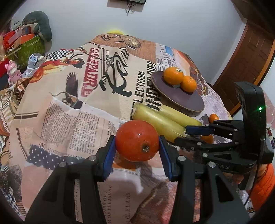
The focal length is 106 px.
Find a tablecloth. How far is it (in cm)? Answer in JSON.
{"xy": [68, 110], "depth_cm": 18.9}
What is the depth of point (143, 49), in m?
0.486
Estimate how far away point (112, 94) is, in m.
0.236
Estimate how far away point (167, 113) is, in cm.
20.8
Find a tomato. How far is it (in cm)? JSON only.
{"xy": [137, 140], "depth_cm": 9.6}
